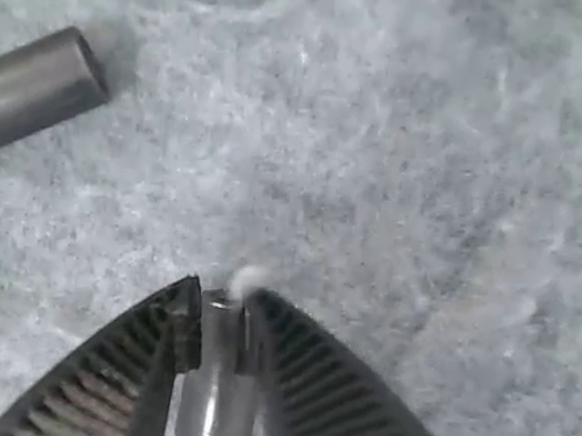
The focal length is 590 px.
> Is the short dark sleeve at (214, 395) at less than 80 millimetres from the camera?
no
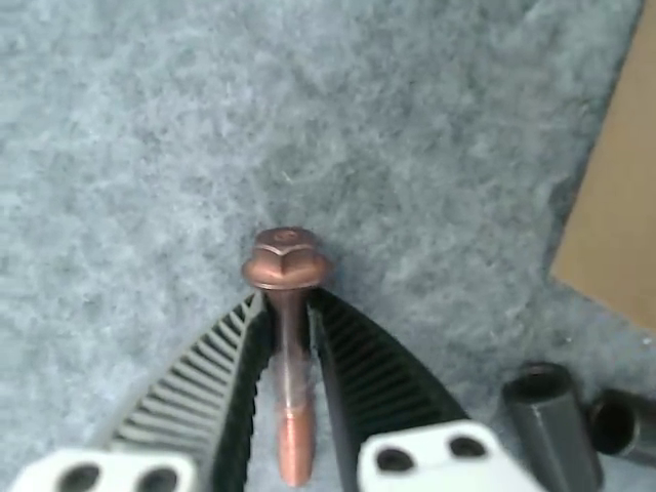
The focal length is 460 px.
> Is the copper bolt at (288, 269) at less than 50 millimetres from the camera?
no
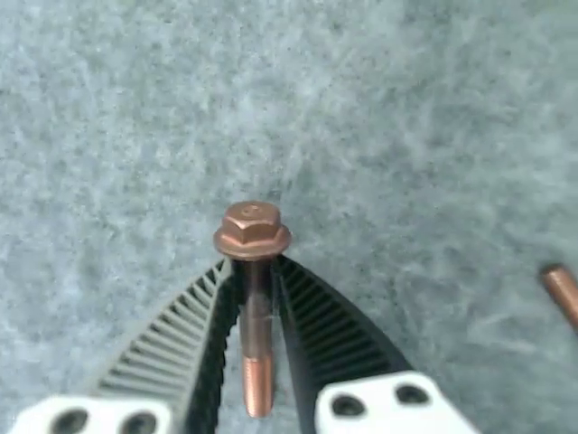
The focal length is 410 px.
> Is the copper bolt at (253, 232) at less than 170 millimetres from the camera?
yes
